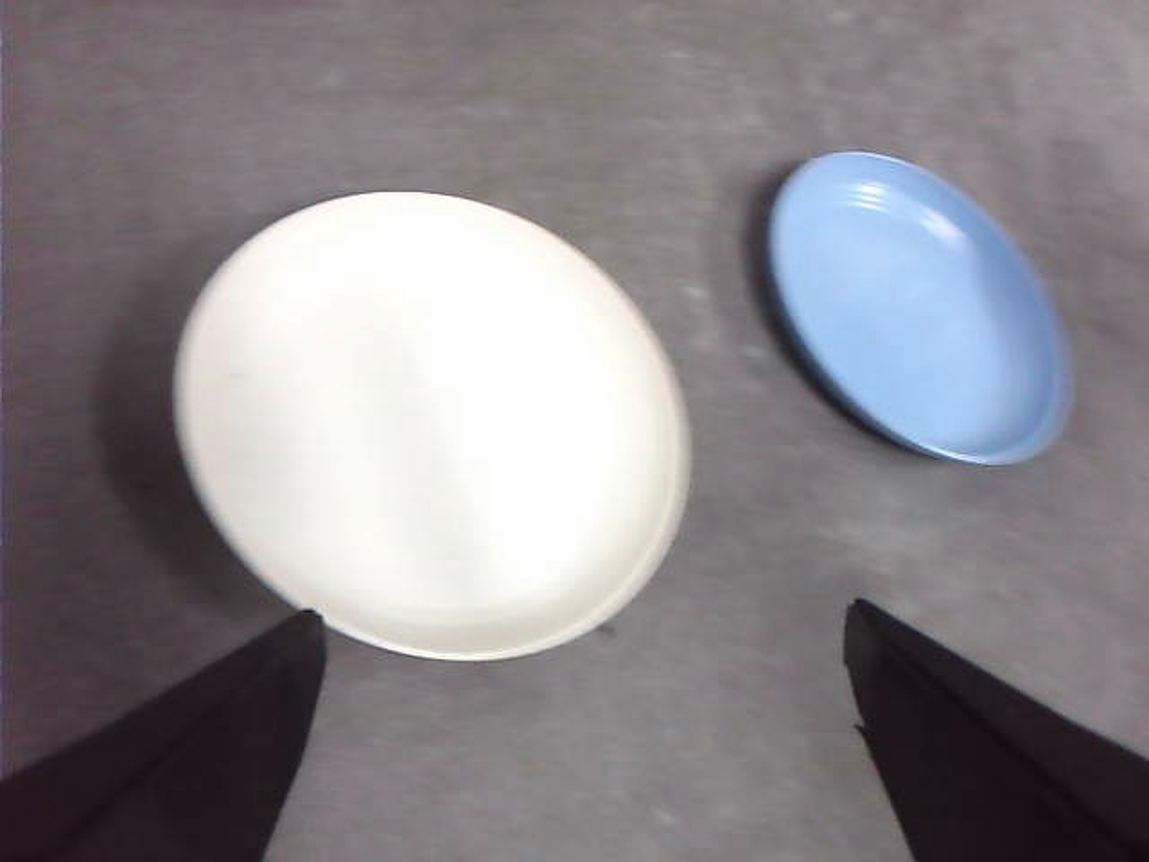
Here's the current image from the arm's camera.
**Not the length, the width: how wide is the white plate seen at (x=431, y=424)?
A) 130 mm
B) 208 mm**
B

